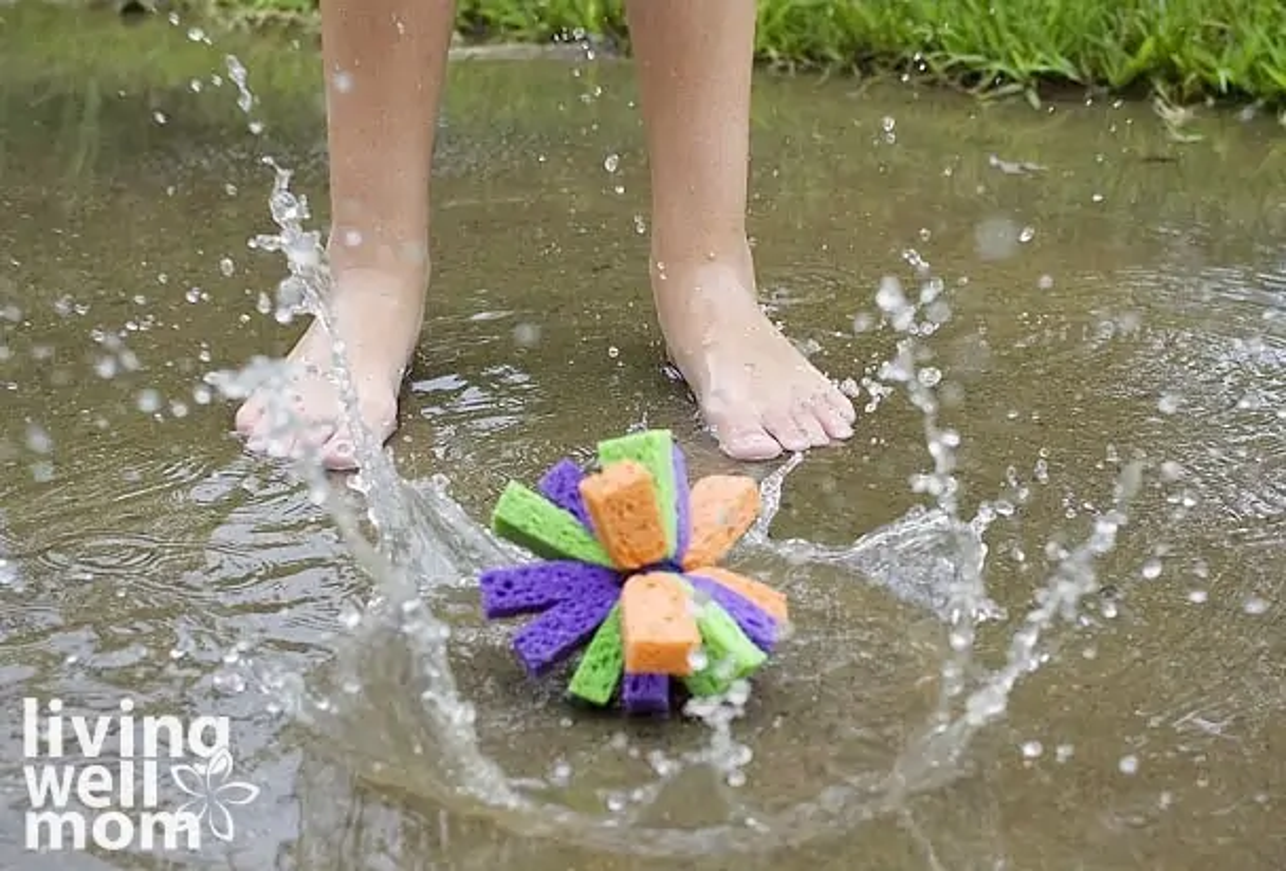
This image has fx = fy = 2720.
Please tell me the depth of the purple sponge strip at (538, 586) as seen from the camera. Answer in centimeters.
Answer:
about 101.2 cm
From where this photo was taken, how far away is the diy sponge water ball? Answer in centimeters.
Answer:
about 100.4 cm
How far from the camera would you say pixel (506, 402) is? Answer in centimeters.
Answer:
about 131.5 cm
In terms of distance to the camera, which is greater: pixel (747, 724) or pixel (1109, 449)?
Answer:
pixel (1109, 449)
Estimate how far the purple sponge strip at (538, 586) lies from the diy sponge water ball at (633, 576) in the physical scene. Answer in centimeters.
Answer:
about 3.7 cm
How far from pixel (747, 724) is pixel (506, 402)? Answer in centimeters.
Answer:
about 35.4 cm
